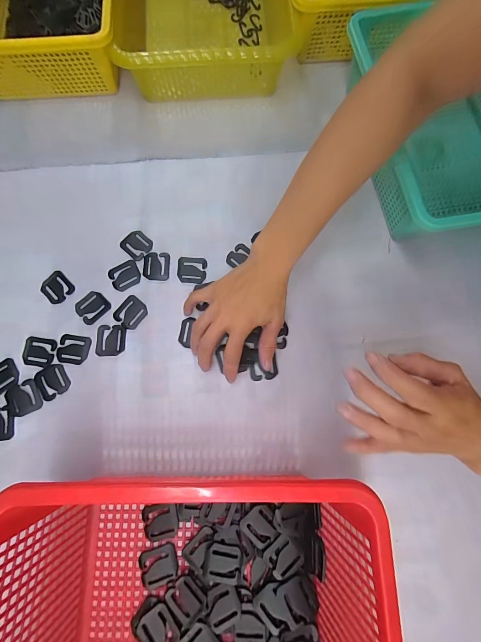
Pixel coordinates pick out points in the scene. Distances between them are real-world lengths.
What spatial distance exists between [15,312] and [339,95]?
56.0 centimetres

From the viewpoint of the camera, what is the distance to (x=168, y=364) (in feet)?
1.24

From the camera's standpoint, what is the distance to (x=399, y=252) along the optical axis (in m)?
0.41

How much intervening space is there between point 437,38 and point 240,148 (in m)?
0.28

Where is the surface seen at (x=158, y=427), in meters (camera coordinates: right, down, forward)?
(-0.099, 0.124, 0.371)

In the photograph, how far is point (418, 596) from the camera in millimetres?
354

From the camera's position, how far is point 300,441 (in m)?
0.37

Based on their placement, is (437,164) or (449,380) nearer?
(449,380)

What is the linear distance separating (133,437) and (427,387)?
0.31 metres

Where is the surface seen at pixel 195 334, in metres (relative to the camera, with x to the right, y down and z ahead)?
(-0.052, 0.012, 0.349)

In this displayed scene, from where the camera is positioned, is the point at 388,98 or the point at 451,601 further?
the point at 451,601

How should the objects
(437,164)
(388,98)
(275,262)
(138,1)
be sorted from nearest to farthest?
1. (388,98)
2. (275,262)
3. (437,164)
4. (138,1)

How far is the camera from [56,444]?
0.36 m

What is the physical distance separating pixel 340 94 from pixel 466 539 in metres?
0.59

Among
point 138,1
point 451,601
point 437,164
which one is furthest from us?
point 138,1

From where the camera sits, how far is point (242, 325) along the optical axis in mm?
324

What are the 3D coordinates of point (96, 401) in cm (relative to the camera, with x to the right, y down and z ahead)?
(-17.5, 9.4, 37.2)

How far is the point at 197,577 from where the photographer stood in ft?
1.11

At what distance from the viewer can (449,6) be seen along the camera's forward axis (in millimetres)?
192

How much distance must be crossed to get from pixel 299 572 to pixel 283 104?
60.1 centimetres

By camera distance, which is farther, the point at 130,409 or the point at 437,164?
the point at 437,164

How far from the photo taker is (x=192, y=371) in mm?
377

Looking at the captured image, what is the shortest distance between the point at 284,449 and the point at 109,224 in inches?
14.54
